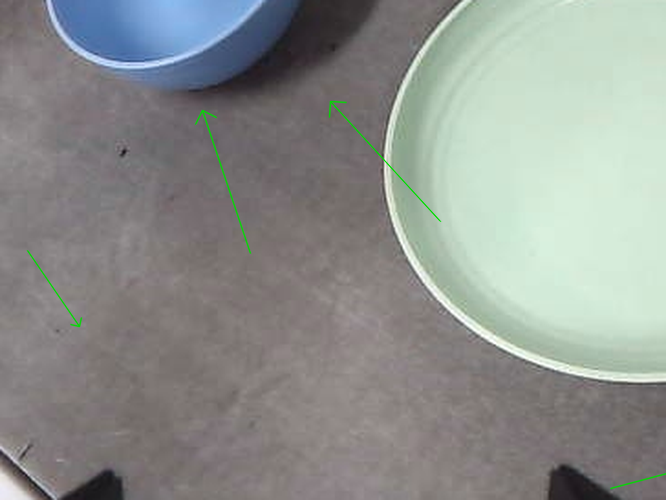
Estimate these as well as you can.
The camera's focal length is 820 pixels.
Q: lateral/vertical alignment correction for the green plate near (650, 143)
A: right 13.2 centimeters, up 0.7 centimeters
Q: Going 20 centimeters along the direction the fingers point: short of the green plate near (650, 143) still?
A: yes
